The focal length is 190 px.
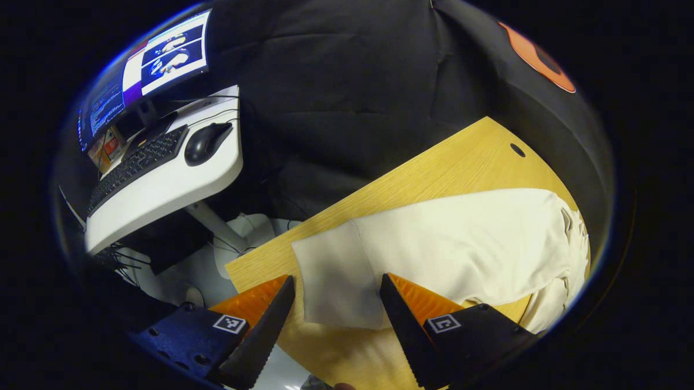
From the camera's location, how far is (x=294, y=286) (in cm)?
13.3

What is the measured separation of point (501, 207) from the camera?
7.44 inches

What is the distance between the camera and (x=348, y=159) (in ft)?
2.626

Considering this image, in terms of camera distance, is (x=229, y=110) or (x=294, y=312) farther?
(x=229, y=110)

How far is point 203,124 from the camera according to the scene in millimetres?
296

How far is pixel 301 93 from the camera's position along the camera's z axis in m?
0.522

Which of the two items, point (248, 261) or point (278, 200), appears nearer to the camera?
point (248, 261)

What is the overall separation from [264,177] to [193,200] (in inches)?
27.60

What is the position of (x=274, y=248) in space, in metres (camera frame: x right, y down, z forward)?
(-0.066, 0.055, 0.152)

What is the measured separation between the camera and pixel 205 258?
876 millimetres

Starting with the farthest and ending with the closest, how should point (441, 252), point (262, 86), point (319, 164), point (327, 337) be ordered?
point (319, 164)
point (262, 86)
point (441, 252)
point (327, 337)

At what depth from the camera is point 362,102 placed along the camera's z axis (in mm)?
569

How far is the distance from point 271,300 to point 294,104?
64.6 centimetres

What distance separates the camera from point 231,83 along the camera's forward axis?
0.439m

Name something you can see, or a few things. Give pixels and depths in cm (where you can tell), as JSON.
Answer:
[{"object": "keyboard", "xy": [136, 160]}, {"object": "cuff", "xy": [337, 279], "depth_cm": 13.9}, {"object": "white desk", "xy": [162, 193]}]

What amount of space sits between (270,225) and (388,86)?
3.320ft

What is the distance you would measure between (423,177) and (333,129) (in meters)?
0.532

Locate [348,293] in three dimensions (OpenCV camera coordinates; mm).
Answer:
(2, 91, 132)
